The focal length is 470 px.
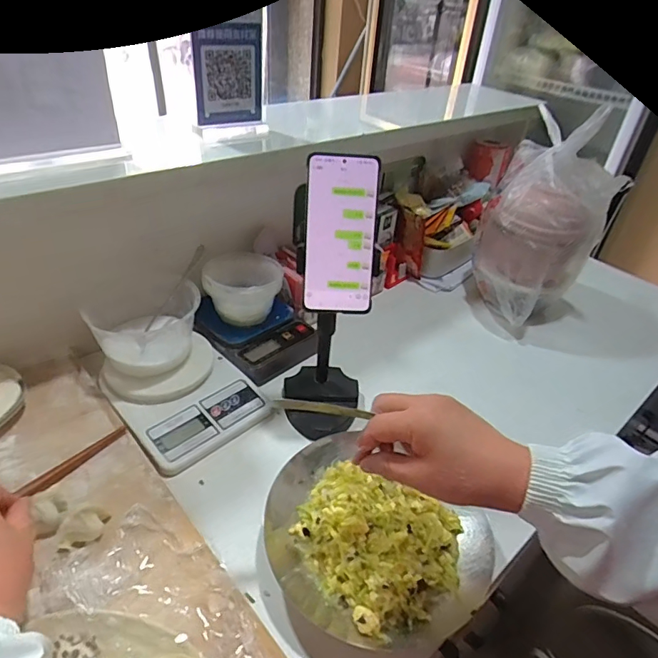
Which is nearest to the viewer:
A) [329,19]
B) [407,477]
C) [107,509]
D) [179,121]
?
[407,477]

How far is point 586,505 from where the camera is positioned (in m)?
0.299

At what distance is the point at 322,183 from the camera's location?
0.474m

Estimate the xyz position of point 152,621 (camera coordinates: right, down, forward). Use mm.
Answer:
(-144, 240, 383)

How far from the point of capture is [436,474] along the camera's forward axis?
1.111 ft

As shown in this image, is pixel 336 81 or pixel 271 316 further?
pixel 336 81

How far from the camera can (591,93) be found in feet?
5.401

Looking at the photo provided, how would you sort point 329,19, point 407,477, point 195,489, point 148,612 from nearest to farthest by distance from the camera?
point 407,477, point 148,612, point 195,489, point 329,19

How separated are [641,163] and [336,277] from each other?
1639mm

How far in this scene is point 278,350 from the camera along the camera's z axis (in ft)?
2.295

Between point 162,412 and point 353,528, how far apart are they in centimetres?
28.7

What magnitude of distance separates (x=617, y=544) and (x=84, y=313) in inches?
23.31

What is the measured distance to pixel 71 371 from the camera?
0.635 m

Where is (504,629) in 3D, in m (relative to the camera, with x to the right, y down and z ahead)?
(0.390, 0.667, 1.042)

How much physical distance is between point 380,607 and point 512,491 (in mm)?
174

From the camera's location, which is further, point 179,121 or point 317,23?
point 317,23

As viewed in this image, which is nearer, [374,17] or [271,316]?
[271,316]

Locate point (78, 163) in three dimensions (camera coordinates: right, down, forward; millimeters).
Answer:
(-298, -198, 558)

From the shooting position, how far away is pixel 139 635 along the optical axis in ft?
1.237

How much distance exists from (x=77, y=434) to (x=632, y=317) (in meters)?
0.881

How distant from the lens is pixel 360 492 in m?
0.480

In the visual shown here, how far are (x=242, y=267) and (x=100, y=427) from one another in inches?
12.22

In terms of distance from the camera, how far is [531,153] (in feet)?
2.600
